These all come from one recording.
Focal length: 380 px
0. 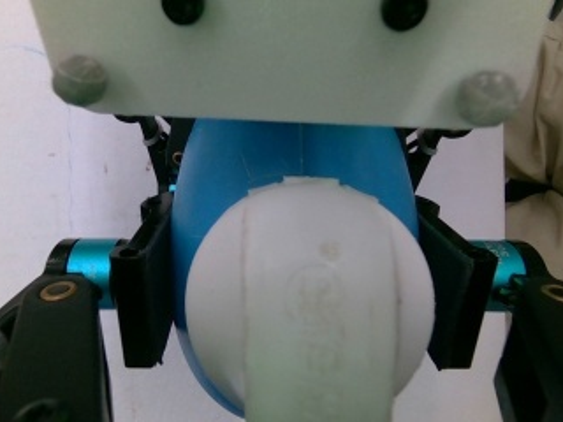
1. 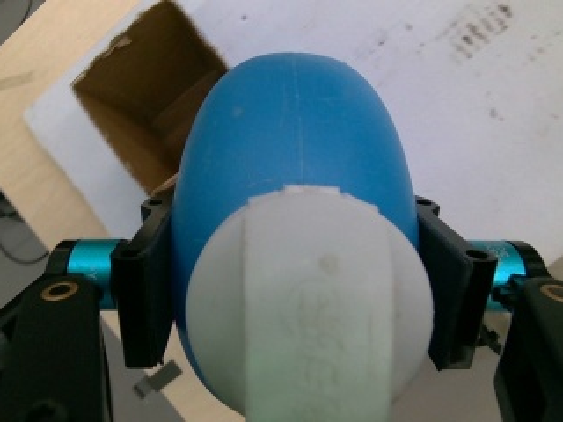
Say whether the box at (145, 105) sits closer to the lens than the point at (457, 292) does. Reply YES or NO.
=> NO
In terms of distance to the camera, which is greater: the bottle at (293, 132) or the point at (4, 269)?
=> The point at (4, 269)
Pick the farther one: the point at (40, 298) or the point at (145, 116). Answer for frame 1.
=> The point at (145, 116)
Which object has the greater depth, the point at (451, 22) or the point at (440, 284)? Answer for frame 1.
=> The point at (451, 22)
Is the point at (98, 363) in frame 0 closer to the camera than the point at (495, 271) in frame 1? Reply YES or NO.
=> YES
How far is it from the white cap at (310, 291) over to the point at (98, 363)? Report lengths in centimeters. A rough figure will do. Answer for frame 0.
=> Roughly 3cm
